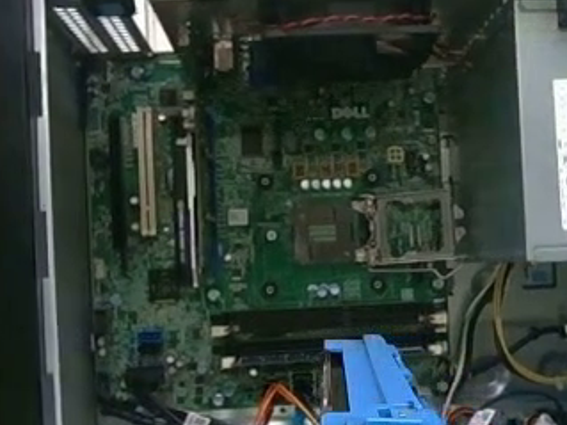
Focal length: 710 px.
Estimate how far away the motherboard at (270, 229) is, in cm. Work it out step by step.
Physical size ≈ 24.6 cm
Edge pixels: (92, 236), (454, 222)
Size in pixels = √((454 - 92)² + (236 - 222)²) = 362 px
Depth = focal length × physical size / size in pixels = 710 × 24.6 / 362 = 48.2 cm
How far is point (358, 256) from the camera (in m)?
0.492
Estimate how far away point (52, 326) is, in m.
0.328
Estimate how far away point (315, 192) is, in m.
0.492
